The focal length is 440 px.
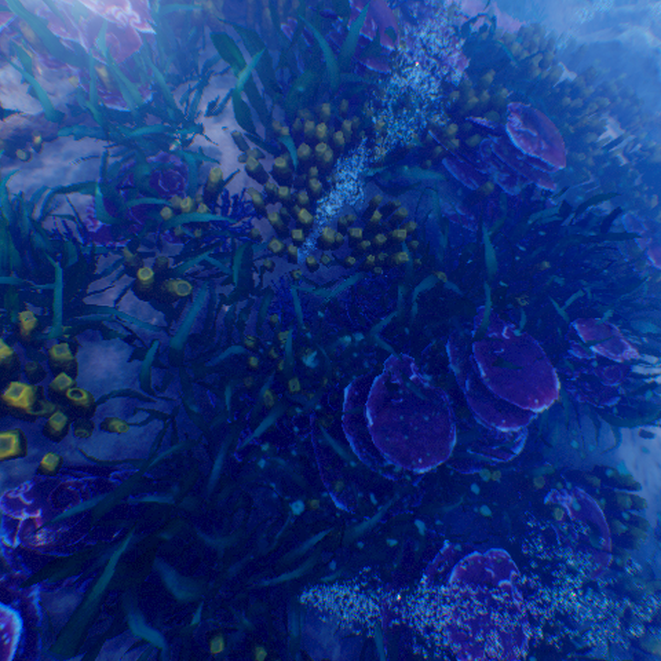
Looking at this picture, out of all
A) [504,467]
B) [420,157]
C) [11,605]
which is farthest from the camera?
[420,157]

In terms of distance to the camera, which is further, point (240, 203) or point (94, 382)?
point (240, 203)

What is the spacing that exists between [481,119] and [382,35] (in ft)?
5.07

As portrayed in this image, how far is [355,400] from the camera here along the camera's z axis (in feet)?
14.5

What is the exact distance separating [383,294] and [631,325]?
3634 mm

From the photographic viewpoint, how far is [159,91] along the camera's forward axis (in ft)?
16.8

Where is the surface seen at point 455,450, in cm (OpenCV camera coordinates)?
(129, 121, 451)

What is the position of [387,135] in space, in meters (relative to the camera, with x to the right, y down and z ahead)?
(0.71, -2.38, 5.15)

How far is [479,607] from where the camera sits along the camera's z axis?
4031mm

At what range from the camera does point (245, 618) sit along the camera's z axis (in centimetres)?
361

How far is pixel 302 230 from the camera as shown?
4.85 m

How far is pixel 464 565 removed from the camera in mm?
4235

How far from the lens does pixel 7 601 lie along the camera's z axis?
3.47 meters

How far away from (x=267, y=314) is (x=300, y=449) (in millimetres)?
1489

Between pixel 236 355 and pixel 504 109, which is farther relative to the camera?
pixel 504 109

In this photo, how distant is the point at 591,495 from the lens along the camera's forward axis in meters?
5.40

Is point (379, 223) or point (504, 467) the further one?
point (504, 467)

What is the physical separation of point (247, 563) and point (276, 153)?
404 centimetres

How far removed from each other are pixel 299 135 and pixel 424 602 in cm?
480

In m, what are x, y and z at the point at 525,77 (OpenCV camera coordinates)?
(3.12, -4.05, 6.57)

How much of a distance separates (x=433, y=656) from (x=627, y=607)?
121 inches

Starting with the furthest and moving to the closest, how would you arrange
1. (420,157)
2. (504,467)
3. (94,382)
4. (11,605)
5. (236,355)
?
(420,157) → (504,467) → (236,355) → (94,382) → (11,605)

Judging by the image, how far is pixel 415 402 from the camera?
427 centimetres
